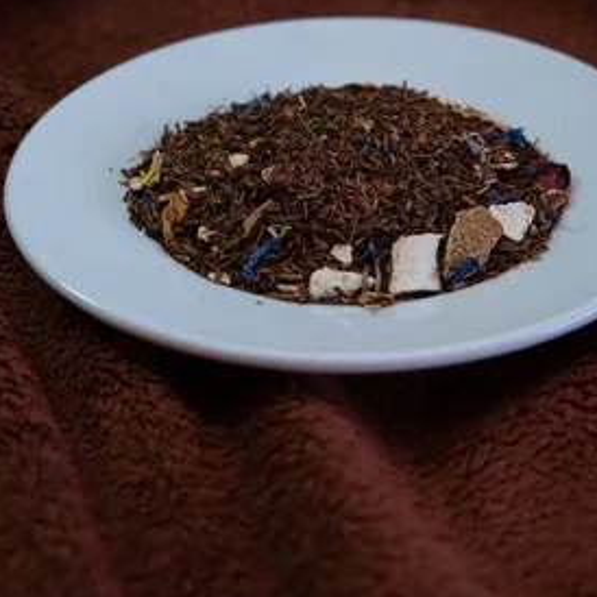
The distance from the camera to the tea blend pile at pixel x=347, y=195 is 42.4 centimeters.
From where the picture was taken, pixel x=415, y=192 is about 42.5 centimeters away.
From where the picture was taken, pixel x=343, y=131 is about 44.5 centimeters away.
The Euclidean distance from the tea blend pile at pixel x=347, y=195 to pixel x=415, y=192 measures 1.5 centimeters.
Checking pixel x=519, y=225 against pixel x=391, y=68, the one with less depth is pixel x=519, y=225.
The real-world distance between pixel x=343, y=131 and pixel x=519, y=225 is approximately 5.0 centimeters.
